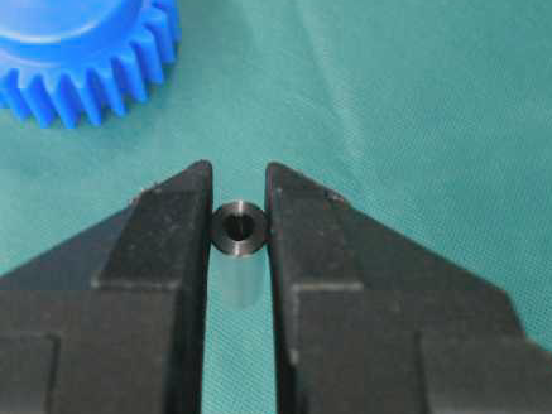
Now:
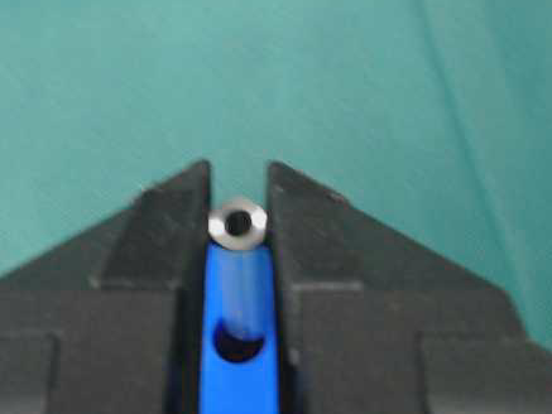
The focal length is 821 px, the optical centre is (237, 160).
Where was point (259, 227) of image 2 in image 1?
moved
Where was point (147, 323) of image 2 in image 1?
on the gripper
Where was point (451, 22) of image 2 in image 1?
out of view
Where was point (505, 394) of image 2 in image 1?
on the gripper
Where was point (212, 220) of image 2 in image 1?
moved
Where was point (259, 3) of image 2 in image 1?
out of view
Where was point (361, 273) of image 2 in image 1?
on the gripper
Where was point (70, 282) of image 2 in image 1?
on the gripper
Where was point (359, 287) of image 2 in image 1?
on the gripper
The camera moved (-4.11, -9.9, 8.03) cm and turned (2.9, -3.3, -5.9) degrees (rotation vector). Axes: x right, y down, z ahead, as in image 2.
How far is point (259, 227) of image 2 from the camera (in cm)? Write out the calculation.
Match in image 1: it moved, so can't triangulate
Depth ≈ 13.8 cm
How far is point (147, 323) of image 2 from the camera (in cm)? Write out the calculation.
Match in image 1: it moves with the camera, so can't triangulate
Depth ≈ 9.1 cm
